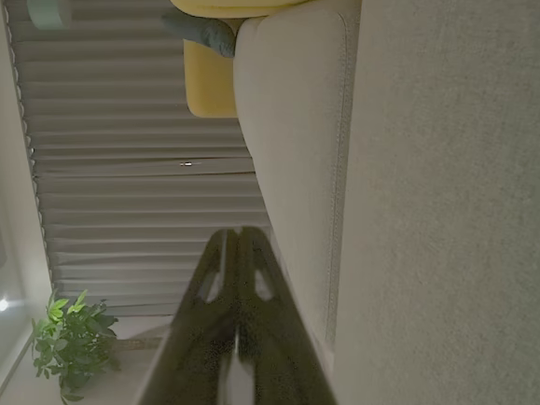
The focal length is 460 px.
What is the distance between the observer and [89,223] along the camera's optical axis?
3987 mm

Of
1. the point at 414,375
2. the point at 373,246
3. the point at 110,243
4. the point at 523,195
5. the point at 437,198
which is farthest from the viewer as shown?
the point at 110,243

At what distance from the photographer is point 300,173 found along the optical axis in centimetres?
73.3

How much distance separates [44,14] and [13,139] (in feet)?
3.88

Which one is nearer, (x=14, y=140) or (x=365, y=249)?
(x=365, y=249)

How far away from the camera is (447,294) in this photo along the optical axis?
23.3 centimetres

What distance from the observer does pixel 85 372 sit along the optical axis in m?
3.48

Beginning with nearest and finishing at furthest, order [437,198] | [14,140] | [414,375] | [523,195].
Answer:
[523,195], [437,198], [414,375], [14,140]

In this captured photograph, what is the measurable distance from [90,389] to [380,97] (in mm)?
3779

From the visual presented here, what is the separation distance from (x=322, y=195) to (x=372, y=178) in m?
0.33

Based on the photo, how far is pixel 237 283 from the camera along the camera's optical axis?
3.37 inches

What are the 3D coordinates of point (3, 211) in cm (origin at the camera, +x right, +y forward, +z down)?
(-229.7, 378.8, 7.7)

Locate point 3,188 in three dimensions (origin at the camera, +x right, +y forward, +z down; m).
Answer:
(-2.254, 3.718, -0.122)

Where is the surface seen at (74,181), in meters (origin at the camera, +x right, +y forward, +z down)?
(-1.688, 3.847, -0.181)

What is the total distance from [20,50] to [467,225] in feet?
13.15

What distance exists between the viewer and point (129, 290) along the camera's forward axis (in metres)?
4.28

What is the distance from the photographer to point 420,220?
10.21 inches

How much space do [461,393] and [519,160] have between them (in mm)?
114

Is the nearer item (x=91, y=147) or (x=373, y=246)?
(x=373, y=246)

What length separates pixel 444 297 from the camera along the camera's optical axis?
0.24m

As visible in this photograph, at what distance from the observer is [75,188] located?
386.6 centimetres

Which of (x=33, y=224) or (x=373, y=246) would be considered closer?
(x=373, y=246)

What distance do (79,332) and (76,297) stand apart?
63.3 centimetres
